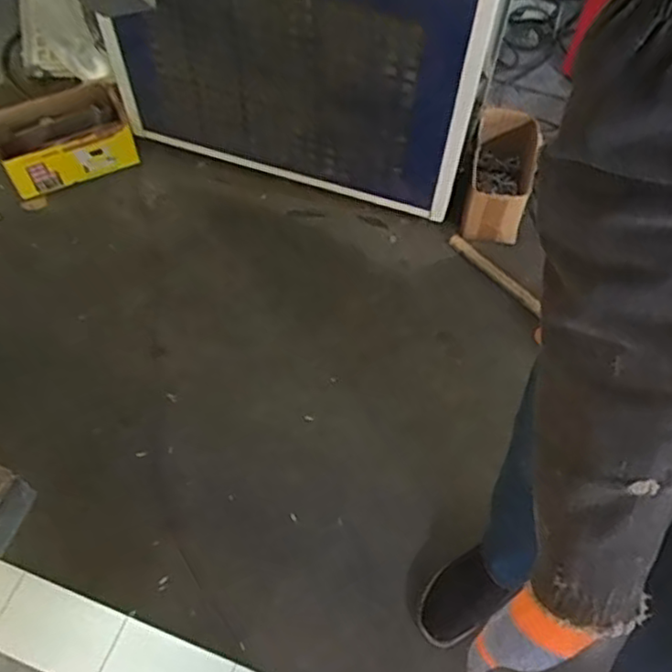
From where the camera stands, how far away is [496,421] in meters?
1.27

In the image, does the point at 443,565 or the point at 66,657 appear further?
the point at 443,565

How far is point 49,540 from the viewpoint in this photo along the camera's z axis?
3.712 ft

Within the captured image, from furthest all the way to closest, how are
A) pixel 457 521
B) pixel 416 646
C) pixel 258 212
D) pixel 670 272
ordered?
pixel 258 212 → pixel 457 521 → pixel 416 646 → pixel 670 272

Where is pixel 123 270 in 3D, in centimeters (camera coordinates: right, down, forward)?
(-44.9, -13.7, 143.6)

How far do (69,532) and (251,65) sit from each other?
0.88 meters

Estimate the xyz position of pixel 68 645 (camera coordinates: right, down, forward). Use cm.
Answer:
(-17.4, 20.2, 42.5)

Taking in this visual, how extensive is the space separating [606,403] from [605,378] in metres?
0.01

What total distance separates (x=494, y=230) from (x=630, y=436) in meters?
1.16

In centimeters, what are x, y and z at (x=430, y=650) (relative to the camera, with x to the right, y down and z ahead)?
(15.3, 51.0, 105.0)

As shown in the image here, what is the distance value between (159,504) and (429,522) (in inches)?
19.25

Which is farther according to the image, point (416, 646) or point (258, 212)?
point (258, 212)

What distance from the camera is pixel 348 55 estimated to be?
117.0 cm

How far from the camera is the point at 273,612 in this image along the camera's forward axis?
1110mm

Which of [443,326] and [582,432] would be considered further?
[443,326]

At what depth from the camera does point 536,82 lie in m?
1.76

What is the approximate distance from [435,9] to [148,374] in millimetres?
832

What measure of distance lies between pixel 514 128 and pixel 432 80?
0.43 m

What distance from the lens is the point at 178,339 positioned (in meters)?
1.38

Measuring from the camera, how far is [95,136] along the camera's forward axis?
152.3 cm

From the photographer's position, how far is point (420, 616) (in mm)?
1091

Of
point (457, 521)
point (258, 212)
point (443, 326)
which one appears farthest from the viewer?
point (258, 212)

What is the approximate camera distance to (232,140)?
1476mm
